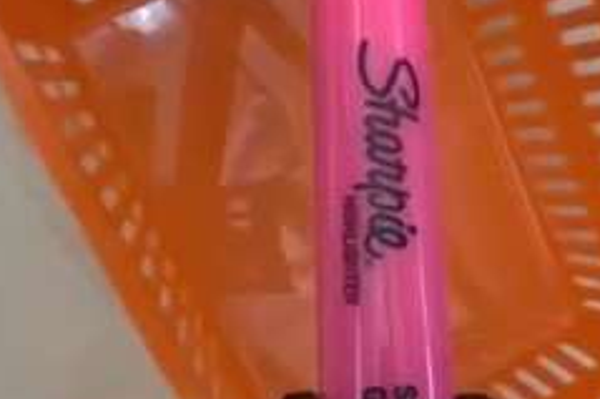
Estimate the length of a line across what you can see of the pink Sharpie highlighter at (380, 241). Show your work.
Actual size: about 1.6 cm
Edge pixels: (317, 243), (440, 240)
Apparent size = sqrt((440 - 317)^2 + (243 - 240)^2) = 123 px
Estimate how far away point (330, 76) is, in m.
0.107
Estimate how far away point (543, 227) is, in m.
0.215
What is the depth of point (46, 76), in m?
0.147
